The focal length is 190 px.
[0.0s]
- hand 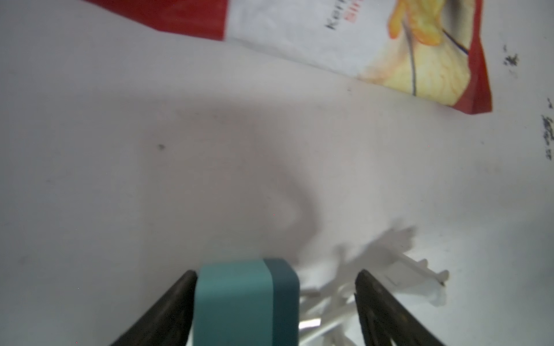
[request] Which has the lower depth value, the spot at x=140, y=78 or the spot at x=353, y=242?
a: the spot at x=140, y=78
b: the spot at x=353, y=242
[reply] a
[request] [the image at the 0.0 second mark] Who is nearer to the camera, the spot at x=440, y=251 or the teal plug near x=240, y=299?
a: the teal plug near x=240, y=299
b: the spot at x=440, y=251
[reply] a
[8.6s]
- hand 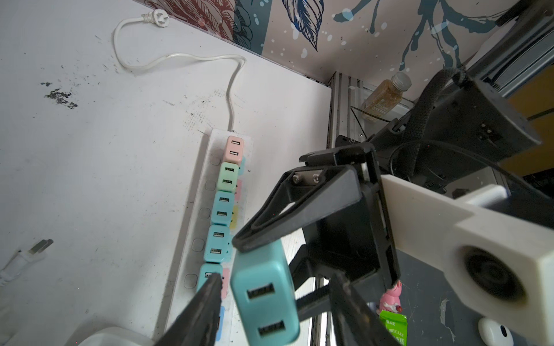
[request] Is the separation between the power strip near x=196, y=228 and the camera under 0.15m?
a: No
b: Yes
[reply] a
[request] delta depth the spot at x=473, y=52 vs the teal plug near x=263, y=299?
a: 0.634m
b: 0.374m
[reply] b
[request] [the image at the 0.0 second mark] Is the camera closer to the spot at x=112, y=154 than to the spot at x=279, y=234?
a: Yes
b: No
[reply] a
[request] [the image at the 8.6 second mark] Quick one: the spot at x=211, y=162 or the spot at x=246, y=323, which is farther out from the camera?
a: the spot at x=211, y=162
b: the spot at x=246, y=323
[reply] a
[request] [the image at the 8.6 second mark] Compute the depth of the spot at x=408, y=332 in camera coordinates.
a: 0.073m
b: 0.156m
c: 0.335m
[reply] c
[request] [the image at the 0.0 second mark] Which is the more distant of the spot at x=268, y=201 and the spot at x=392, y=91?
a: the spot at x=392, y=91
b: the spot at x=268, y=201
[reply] a
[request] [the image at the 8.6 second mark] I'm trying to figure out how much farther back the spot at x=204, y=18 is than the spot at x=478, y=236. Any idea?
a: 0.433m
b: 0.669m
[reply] a
